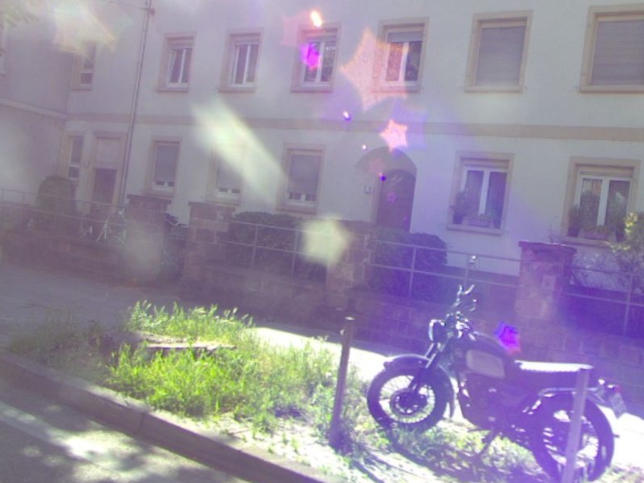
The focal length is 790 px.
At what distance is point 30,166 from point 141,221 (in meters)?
13.7

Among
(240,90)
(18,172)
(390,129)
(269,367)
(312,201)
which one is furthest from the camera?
(18,172)

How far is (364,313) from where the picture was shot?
11.2m

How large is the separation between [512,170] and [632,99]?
2826mm

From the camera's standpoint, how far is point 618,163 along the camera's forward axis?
49.0 ft

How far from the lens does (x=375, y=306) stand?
1105cm

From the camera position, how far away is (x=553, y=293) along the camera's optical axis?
9.39 m

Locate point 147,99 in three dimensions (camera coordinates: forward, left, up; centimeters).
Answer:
(2467, 515, 413)

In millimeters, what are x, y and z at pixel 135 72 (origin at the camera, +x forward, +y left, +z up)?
(25215, 5632, 4996)

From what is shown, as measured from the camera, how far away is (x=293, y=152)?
20.8 m

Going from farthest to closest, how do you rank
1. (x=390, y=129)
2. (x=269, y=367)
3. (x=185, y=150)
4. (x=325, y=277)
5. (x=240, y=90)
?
(x=185, y=150)
(x=240, y=90)
(x=390, y=129)
(x=325, y=277)
(x=269, y=367)

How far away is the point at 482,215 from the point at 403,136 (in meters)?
2.81

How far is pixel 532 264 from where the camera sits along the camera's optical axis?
31.4 feet

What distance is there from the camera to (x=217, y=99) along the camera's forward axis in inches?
891

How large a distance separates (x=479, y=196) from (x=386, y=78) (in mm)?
3861

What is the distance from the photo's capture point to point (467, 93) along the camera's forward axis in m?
17.3

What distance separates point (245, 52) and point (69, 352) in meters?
17.1

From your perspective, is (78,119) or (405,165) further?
(78,119)

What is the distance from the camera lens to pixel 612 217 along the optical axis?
14.8 metres

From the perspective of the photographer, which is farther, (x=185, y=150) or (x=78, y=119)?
(x=78, y=119)

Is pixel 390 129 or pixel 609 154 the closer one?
pixel 609 154

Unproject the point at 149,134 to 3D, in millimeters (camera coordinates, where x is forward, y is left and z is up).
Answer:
(24479, 5065, 3082)

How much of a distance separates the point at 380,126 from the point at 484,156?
2987 millimetres
